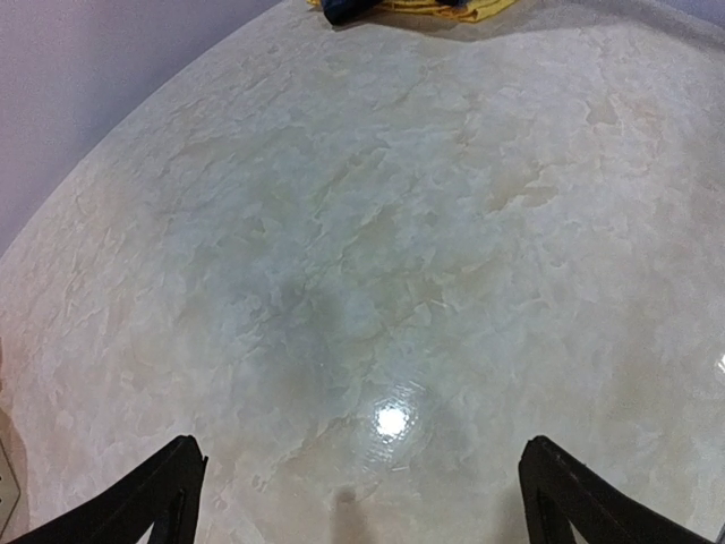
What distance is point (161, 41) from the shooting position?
0.438 meters

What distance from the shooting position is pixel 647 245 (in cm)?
19.1

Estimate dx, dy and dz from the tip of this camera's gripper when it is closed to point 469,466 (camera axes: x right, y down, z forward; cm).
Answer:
(5.2, 4.3, 7.0)

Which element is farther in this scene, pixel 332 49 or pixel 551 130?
pixel 332 49

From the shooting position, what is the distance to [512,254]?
0.212 m

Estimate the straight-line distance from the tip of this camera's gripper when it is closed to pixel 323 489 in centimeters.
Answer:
10.1

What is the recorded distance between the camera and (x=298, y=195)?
27.4 centimetres

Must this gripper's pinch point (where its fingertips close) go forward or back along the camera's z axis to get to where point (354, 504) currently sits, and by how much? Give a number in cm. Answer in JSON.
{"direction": "forward", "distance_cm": 7.3}

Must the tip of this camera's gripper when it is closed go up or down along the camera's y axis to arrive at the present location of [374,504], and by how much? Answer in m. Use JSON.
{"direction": "down", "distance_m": 0.063}

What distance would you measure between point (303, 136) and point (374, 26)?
19.7cm

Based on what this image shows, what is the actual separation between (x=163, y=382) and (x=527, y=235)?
0.813 feet

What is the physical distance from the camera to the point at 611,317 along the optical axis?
17.8 cm

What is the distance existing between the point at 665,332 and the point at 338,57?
0.377 metres

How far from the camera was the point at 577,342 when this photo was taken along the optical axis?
0.177m

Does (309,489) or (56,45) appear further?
(56,45)

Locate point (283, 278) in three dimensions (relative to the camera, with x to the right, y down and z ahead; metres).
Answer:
(-0.048, 0.008, 0.241)

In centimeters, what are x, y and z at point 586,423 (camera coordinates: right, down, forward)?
(11.1, 7.7, 15.6)

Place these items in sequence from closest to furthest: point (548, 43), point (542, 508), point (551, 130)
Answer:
point (542, 508), point (551, 130), point (548, 43)

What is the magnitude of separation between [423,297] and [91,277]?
0.292 meters

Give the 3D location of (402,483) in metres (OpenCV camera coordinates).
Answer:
(0.021, 0.105, 0.166)

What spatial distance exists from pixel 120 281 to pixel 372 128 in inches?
9.55

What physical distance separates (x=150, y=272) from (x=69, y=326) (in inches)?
4.05

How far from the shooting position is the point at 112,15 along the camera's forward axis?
0.365 meters

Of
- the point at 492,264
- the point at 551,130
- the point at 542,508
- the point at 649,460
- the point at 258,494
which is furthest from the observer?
the point at 551,130

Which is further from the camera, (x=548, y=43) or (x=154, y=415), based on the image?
(x=548, y=43)

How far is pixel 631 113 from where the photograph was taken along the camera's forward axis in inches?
9.57

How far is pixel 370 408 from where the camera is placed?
188 millimetres
